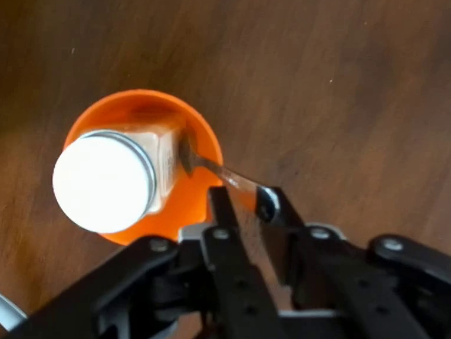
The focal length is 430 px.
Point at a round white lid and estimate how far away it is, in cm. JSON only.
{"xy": [101, 176], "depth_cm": 18.1}
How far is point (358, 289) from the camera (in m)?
0.095
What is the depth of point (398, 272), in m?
0.114
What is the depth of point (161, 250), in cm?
11.8
